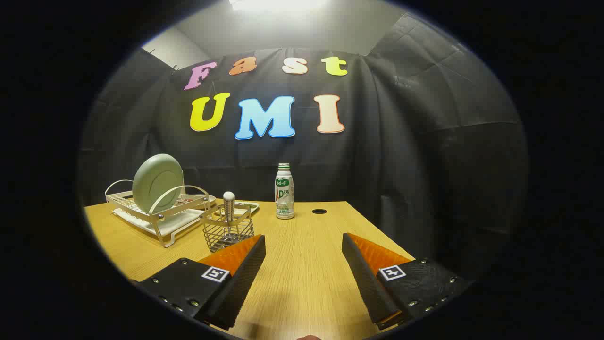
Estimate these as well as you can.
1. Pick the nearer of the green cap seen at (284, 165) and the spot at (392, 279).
Weighing the green cap seen at (284, 165) against the spot at (392, 279) for camera distance, the nearer is the spot at (392, 279).
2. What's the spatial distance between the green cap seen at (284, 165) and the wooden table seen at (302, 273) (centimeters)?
The real-world distance between the green cap seen at (284, 165) and the wooden table seen at (302, 273) is approximately 35.3 cm.
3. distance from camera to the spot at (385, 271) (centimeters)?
The distance between the lens and the spot at (385, 271) is 6.5 cm.
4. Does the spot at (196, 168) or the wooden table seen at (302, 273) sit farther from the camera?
Between the spot at (196, 168) and the wooden table seen at (302, 273), the greater distance from the camera belongs to the spot at (196, 168).
